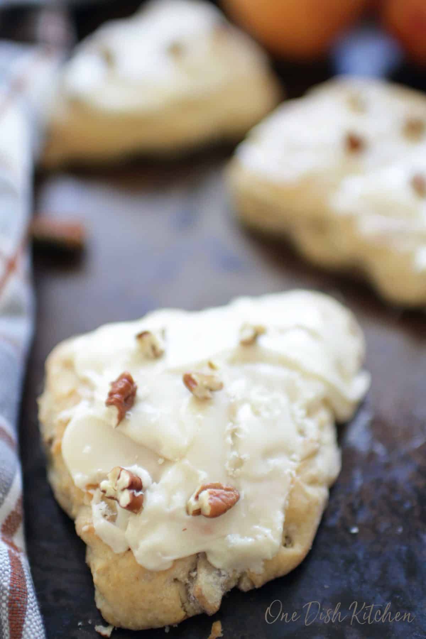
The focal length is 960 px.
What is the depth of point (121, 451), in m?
0.246
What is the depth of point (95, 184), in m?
0.362
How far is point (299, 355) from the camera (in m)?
0.268
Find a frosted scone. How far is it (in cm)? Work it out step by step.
Position in the image: (200, 447)
Endpoints: (93, 579), (326, 296)
Size in pixels = √((326 - 93)² + (579 - 296)²) = 367 px
Real size ≈ 9.5 cm
Distance from the camera = focal length · real size / size in pixels = 960 · 9.5 / 367 = 24.9 cm
